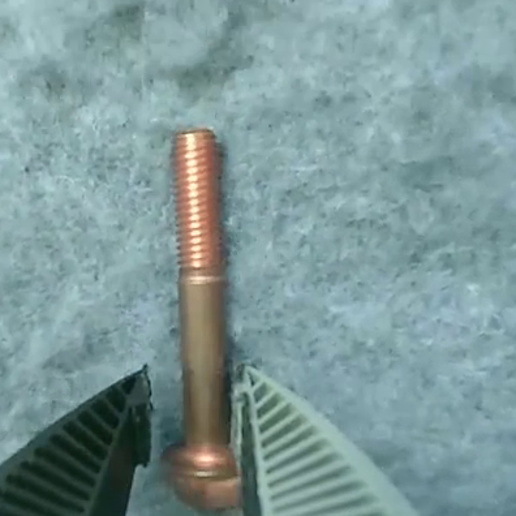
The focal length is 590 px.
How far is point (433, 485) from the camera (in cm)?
12.9
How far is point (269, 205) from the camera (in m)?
0.122
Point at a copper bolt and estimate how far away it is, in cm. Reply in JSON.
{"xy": [202, 315], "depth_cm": 11.8}
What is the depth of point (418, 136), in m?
0.121
